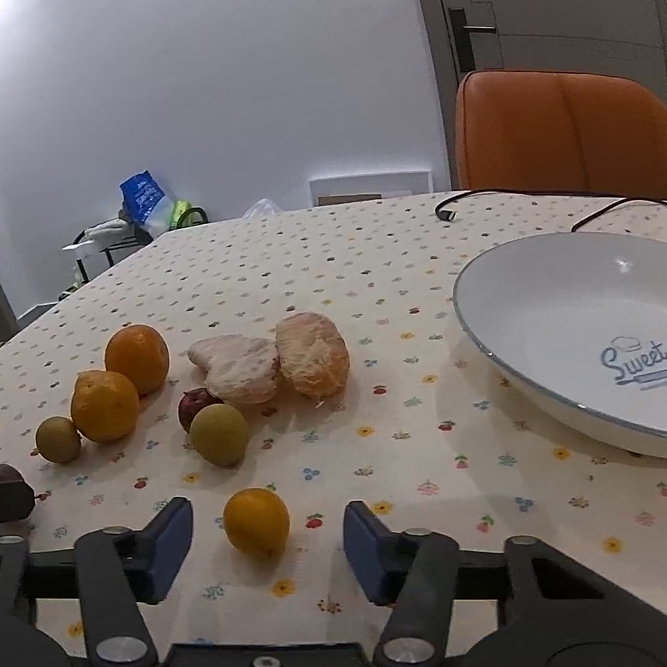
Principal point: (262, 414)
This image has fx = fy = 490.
Query: What would the coordinates of the peeled slice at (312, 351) be in the camera's reference frame (x right, y down, z forward), in millimeters?
Result: (23, -21, 247)
